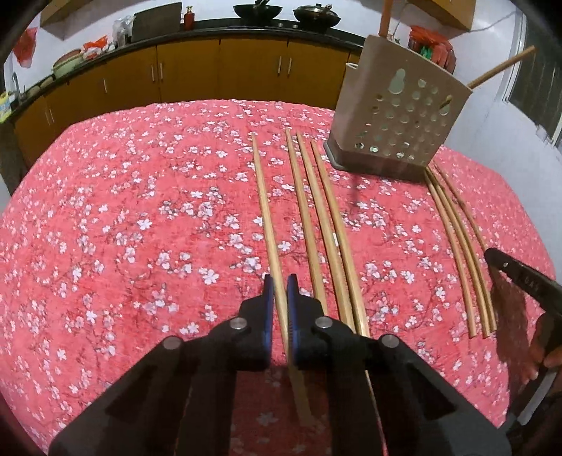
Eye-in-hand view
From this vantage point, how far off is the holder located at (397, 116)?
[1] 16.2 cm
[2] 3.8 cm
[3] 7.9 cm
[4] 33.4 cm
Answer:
1
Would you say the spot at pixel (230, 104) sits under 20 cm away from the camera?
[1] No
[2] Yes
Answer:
1
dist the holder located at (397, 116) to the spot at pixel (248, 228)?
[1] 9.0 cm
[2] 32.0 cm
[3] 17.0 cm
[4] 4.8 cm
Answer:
3
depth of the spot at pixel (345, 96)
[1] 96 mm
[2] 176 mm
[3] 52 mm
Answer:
2
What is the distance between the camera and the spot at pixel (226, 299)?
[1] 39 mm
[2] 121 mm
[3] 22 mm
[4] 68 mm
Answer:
2
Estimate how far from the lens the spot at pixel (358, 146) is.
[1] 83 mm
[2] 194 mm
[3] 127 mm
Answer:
2
